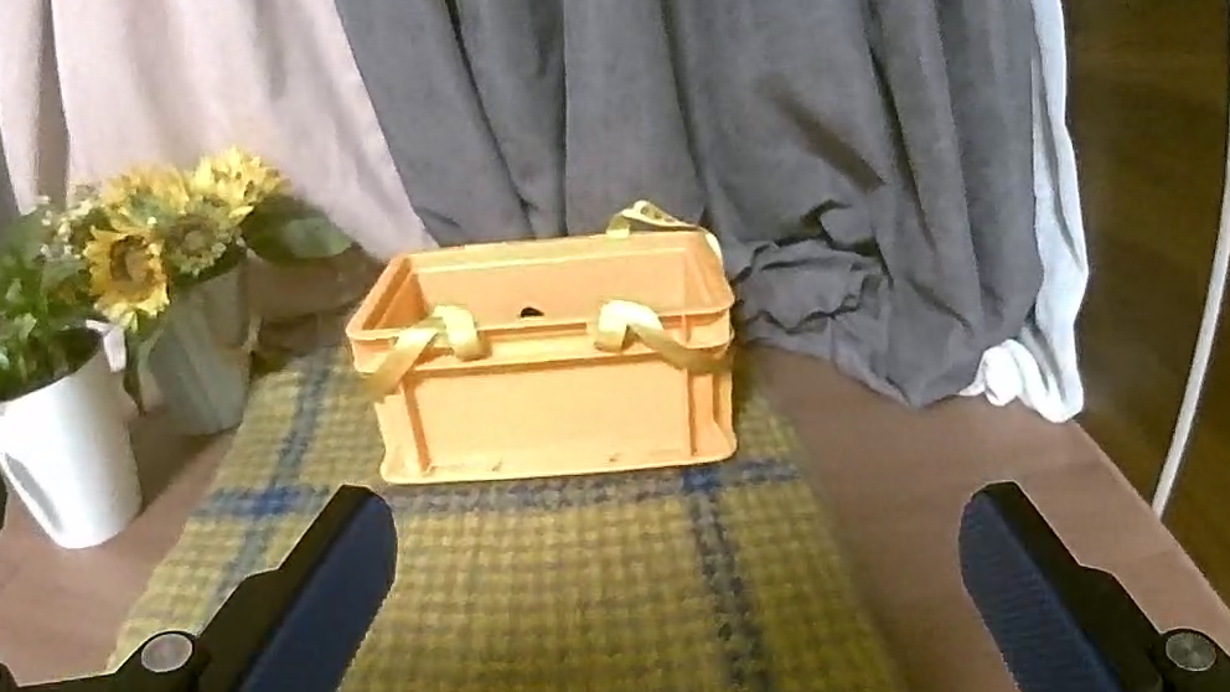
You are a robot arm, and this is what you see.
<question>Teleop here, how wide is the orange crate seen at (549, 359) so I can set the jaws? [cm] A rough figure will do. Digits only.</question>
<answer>28</answer>
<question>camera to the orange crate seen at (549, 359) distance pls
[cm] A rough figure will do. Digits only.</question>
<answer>55</answer>
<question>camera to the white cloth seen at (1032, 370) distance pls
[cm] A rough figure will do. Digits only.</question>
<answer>65</answer>
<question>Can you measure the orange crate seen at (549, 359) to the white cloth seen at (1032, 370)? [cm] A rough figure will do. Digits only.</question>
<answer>43</answer>
